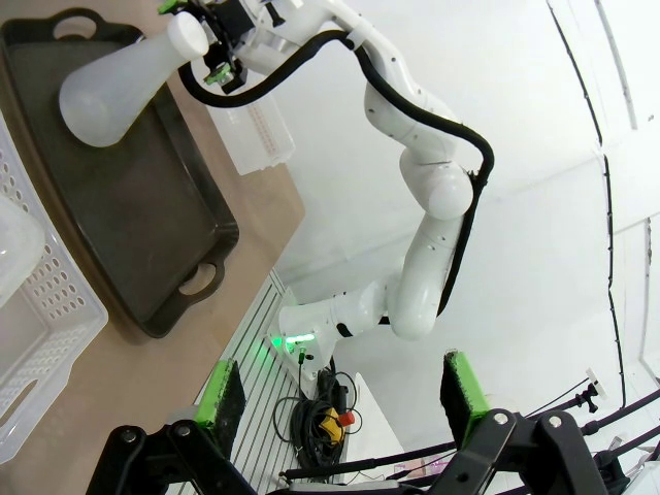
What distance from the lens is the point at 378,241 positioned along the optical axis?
175.1 centimetres

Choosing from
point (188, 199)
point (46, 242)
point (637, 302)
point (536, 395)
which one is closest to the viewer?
point (46, 242)

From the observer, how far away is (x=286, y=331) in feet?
3.121

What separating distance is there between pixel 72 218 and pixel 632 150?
197.9 centimetres

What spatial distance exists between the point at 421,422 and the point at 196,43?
7.464 feet

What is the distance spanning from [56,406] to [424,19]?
1.557m

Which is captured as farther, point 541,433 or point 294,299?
point 294,299

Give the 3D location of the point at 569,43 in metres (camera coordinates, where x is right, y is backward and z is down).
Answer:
(1.003, -1.159, -0.869)

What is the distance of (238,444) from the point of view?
643 millimetres

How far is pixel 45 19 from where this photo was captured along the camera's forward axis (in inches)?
10.85

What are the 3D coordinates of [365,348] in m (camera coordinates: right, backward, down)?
(0.193, -1.953, 0.512)

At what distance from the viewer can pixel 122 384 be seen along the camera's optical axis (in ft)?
1.011

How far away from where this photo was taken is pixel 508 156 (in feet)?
4.673

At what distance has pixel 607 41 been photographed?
1106 millimetres

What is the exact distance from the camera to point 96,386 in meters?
0.279

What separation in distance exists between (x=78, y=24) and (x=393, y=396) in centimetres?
215.9

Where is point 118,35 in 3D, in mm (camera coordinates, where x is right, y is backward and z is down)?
(-314, -429, -322)

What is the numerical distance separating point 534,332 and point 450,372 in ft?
6.543

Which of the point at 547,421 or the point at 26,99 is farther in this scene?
the point at 26,99

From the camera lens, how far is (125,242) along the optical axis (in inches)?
14.79

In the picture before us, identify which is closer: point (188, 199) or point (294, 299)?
point (188, 199)

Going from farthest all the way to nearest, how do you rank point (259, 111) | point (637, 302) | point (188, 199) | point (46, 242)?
point (637, 302), point (259, 111), point (188, 199), point (46, 242)

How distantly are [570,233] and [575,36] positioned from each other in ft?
2.969
